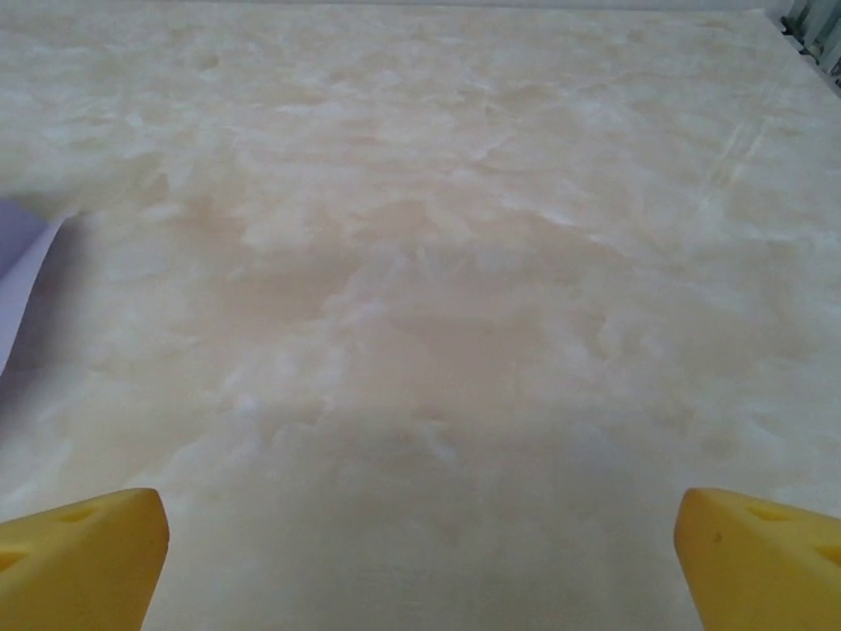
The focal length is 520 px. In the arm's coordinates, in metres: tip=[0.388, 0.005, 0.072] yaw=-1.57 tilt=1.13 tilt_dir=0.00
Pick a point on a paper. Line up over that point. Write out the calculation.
Paper: at (28, 237)
Spot straight below the gripper: (422, 591)
Gap right in the image ≈ -0.165 m
Gap up in the image ≈ 0.133 m
Image right, in the arm's axes = (cos(yaw), sin(yaw)) = (cos(-1.57), sin(-1.57)) = (0.001, -1.000)
Image up, in the arm's axes = (-sin(yaw), cos(yaw)) = (1.000, 0.001)
Move = gap right × image right + gap up × image up = -0.165 × (0.001, -1.000) + 0.133 × (1.000, 0.001) = (0.133, 0.165) m
Target = tip + move = (0.388, 0.005) + (0.133, 0.165) = (0.521, 0.170) m
Distance to move = √(0.133² + 0.165²) = 0.212 m
Lined up to begin with (within 0.02 m)? 0.212 ≥ 0.02, so no
